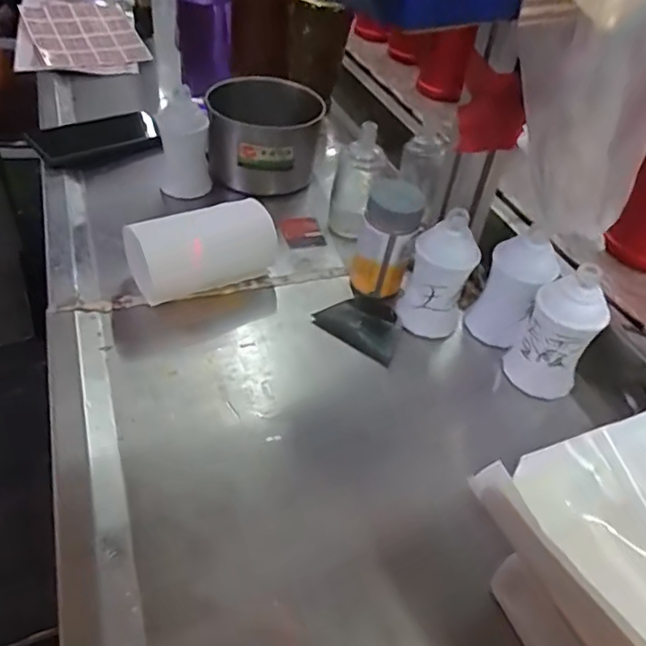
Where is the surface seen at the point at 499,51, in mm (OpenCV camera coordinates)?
(140, -216, 452)

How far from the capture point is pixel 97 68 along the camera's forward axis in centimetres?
88.2

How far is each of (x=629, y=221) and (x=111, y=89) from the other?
80.3cm

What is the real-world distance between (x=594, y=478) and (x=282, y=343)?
0.28m

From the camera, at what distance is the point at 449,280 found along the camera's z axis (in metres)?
0.50

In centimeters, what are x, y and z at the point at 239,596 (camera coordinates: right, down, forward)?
(-5.3, 17.0, 36.1)

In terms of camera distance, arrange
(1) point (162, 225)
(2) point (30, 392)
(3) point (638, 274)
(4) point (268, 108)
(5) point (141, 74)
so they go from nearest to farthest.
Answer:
1. (1) point (162, 225)
2. (3) point (638, 274)
3. (4) point (268, 108)
4. (5) point (141, 74)
5. (2) point (30, 392)

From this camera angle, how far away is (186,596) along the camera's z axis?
1.165 feet

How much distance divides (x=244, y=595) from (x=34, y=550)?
27.64 inches

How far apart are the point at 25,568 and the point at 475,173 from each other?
2.935 feet

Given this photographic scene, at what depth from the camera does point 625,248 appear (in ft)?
1.96

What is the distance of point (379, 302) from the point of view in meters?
0.56

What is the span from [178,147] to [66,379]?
1.079ft

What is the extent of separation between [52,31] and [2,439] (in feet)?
2.26

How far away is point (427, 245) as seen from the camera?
0.51 m

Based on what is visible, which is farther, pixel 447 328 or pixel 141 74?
pixel 141 74

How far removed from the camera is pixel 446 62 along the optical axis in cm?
85.5

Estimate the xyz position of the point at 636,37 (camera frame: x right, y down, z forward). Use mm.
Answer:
(187, -171, 341)

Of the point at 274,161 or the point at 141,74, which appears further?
the point at 141,74

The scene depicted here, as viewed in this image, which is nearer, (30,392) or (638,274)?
(638,274)

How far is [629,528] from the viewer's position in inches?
14.00

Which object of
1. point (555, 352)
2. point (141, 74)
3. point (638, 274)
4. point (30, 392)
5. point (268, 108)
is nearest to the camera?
point (555, 352)

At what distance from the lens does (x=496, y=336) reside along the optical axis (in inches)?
21.07
